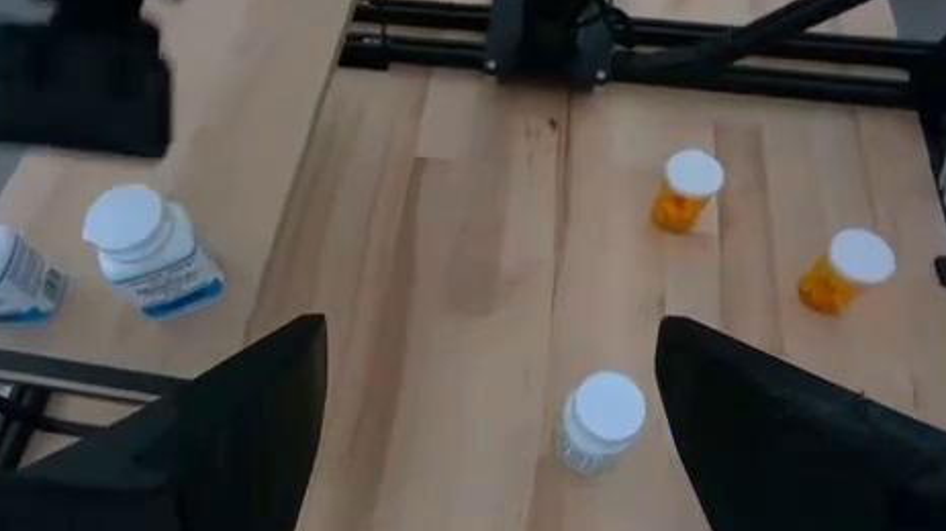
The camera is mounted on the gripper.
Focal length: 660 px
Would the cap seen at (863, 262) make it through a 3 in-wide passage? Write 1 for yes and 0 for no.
1
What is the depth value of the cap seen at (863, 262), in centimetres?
About 49 cm.
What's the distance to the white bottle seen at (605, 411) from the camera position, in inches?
About 16 in.
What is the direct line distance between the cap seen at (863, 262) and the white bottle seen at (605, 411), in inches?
About 10 in.
